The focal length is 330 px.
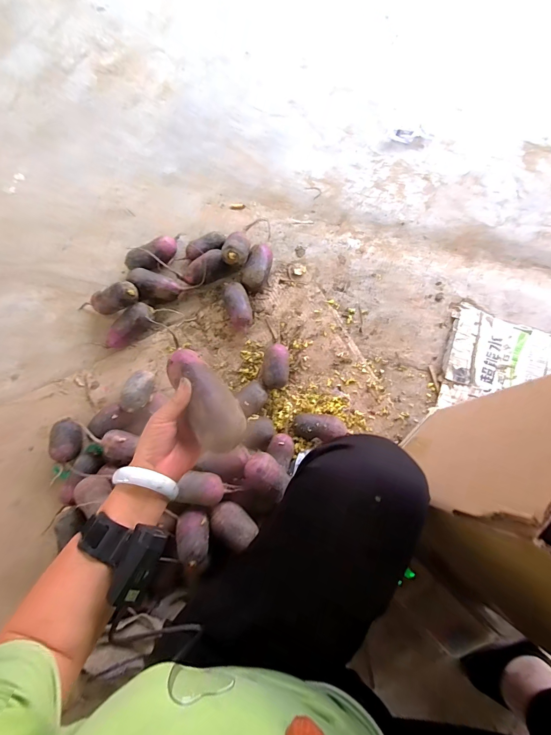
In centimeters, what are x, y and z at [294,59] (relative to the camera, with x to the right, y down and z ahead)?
(6.1, -96.1, 104.6)

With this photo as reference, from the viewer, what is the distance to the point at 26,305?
2.884ft

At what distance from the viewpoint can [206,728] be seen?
20.5cm

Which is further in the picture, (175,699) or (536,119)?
(536,119)

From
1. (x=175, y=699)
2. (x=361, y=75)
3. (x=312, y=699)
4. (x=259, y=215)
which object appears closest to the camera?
(x=175, y=699)

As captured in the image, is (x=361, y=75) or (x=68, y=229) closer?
(x=68, y=229)

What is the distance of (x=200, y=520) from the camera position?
603 mm

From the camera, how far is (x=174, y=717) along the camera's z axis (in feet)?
0.663

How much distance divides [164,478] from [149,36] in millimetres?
1407

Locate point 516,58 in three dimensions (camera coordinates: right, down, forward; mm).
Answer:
(731, -939, 1017)

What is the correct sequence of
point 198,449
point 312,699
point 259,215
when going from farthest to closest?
point 259,215 → point 198,449 → point 312,699

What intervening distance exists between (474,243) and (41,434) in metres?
1.164

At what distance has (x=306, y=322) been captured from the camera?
0.806 m

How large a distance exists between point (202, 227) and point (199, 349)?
358mm

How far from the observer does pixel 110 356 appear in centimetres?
81.2

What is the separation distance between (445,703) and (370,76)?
1.531m

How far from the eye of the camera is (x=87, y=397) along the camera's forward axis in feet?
2.589

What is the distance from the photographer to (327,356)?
2.585 ft

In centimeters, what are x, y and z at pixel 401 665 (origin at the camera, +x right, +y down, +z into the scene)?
(23.4, 55.3, 62.3)

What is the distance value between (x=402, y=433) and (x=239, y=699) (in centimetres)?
59.2

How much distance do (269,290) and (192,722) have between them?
75.6 cm

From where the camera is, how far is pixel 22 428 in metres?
0.790

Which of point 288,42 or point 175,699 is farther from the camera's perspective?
point 288,42
